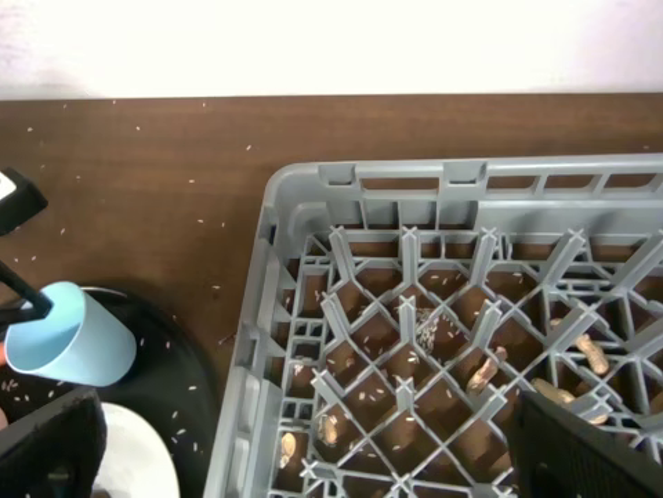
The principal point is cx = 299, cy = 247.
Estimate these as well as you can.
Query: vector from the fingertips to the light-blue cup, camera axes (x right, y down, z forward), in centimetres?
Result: -17.7, 4.2, 25.3
